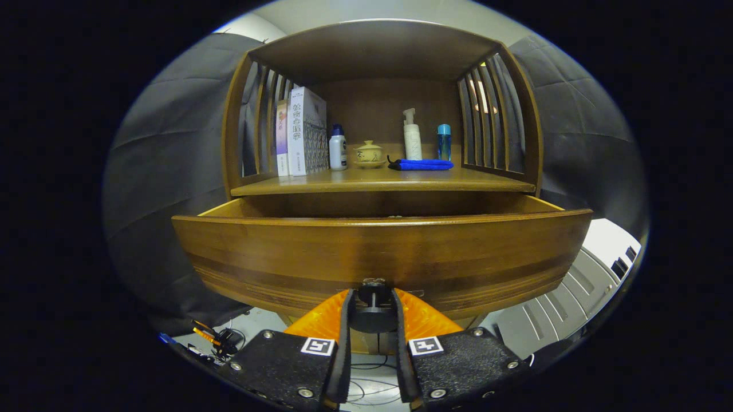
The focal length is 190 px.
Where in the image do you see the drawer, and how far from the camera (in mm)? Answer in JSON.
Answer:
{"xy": [378, 252], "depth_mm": 146}

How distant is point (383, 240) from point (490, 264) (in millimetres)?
108

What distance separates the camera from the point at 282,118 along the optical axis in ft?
1.239

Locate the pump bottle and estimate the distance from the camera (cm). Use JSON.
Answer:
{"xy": [412, 137], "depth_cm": 45.6}

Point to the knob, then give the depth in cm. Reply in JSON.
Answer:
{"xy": [373, 312], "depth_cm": 11.4}

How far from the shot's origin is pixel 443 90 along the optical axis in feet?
1.500

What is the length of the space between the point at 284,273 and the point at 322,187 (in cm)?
15.3

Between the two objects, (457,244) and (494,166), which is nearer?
(457,244)

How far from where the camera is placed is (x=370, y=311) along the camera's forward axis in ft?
0.376

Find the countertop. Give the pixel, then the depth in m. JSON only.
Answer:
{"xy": [378, 180], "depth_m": 0.279}

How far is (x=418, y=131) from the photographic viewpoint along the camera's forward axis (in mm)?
456

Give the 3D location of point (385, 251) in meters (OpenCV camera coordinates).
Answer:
(0.011, 0.034, 0.145)

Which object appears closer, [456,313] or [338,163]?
[456,313]

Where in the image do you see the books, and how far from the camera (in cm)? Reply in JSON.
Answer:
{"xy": [300, 131], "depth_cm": 35.6}

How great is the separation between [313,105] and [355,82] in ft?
0.746

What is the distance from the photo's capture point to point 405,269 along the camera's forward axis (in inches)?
5.91

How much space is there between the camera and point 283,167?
1.395 ft

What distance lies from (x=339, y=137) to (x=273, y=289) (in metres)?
0.413

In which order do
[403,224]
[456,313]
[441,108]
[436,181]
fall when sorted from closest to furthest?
[403,224], [456,313], [436,181], [441,108]

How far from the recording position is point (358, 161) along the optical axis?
0.474m

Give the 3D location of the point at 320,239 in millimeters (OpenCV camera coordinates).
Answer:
(-40, 24, 145)

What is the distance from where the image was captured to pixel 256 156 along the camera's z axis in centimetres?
34.5
